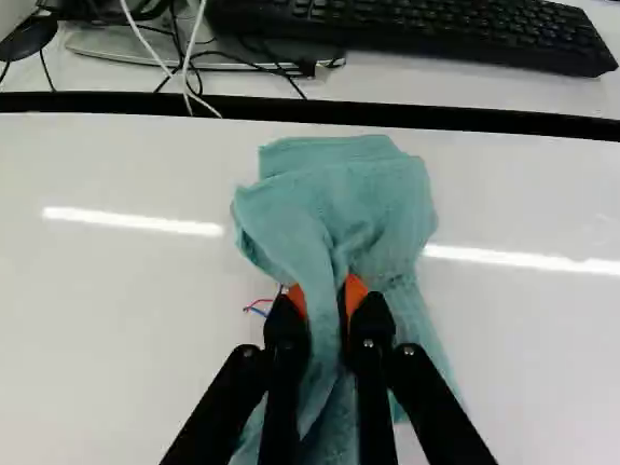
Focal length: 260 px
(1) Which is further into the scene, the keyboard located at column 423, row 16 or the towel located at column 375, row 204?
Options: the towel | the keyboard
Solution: the keyboard
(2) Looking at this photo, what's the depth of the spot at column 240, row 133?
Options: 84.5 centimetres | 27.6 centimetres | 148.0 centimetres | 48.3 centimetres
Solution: 27.6 centimetres
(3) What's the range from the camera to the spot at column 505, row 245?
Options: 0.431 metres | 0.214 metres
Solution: 0.214 metres
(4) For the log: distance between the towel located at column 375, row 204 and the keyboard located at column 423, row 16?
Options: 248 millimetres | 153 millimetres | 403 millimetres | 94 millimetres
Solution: 248 millimetres
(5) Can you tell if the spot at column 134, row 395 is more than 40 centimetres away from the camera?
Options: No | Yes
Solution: No
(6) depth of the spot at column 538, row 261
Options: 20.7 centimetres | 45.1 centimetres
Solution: 20.7 centimetres
